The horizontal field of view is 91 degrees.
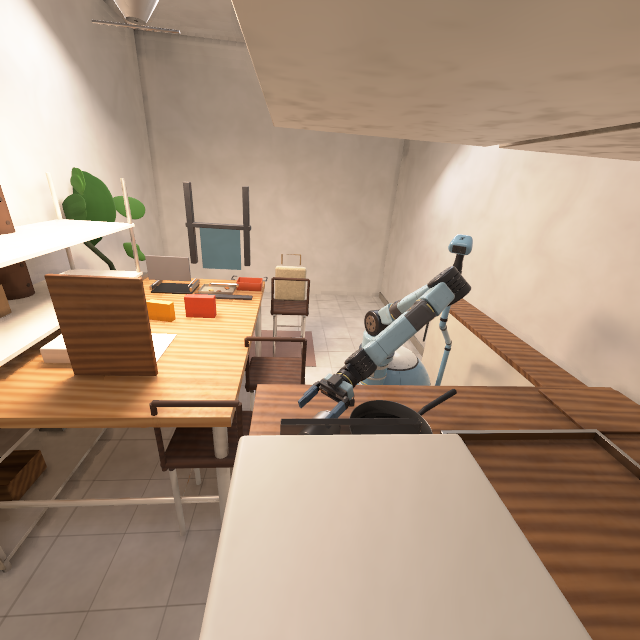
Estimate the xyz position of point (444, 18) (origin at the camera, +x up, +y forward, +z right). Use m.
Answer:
(0.124, 0.127, 0.051)

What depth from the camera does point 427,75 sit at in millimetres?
193

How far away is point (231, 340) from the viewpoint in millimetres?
1765

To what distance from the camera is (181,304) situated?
2.183 meters

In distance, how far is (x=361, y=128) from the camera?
0.397 m

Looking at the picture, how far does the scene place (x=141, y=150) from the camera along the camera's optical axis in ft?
12.065

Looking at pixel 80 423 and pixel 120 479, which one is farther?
pixel 120 479

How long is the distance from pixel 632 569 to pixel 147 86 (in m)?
5.173

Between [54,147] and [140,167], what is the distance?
4.702ft

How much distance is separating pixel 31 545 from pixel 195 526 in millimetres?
720

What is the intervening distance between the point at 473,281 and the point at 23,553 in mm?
3092

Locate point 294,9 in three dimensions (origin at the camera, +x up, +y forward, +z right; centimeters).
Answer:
(12.9, 12.9, -1.1)

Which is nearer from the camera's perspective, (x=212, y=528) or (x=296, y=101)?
(x=296, y=101)

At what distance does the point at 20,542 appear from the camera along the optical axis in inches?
54.72

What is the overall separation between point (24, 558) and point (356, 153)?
461.4 centimetres

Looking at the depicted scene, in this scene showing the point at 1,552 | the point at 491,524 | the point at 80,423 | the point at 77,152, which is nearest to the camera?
the point at 491,524

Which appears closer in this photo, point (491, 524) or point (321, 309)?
point (491, 524)

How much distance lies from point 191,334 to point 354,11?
184.5 cm

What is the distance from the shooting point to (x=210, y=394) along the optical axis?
1.325 meters

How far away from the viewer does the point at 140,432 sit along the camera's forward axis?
2.094 metres

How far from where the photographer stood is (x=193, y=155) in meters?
3.953

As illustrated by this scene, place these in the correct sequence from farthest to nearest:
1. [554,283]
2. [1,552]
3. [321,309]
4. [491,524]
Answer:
[321,309] → [554,283] → [1,552] → [491,524]

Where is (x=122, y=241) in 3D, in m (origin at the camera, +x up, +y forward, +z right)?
(0.841, 3.320, -2.115)
